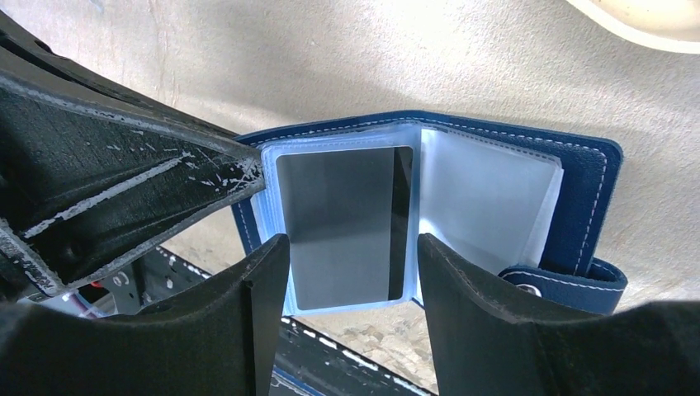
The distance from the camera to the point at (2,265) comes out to 10.1 cm.
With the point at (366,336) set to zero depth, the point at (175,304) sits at -15.4 cm.
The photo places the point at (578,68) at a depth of 12.3 cm.
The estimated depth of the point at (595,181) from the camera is 11.0 cm.
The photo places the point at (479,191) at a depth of 13.4 cm.
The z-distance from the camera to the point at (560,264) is 12.2 cm.
